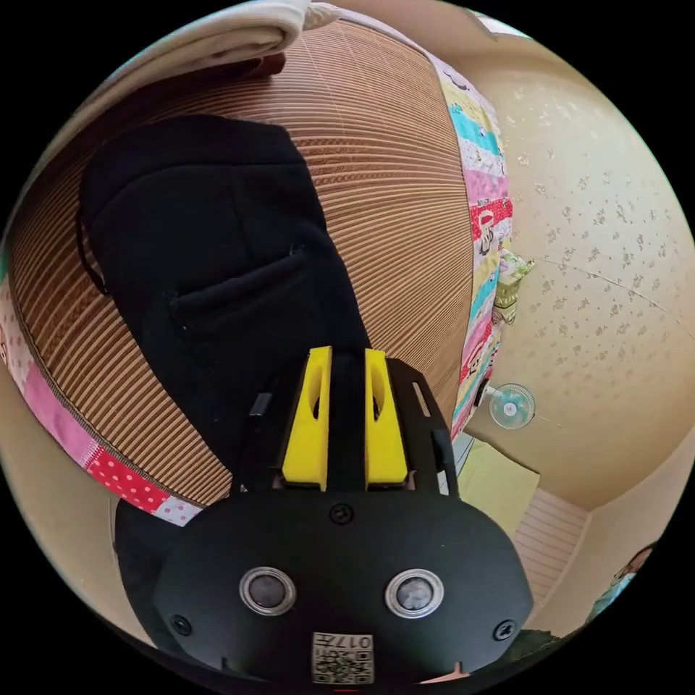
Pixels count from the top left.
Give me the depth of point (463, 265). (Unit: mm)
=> Its depth is about 457 mm.
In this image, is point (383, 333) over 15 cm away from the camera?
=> yes
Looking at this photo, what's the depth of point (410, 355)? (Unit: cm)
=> Estimated at 41 cm.
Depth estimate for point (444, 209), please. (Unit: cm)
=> About 33 cm from the camera.
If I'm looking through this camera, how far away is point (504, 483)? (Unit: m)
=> It's 1.62 m away.
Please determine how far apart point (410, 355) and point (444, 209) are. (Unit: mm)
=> Around 318 mm.
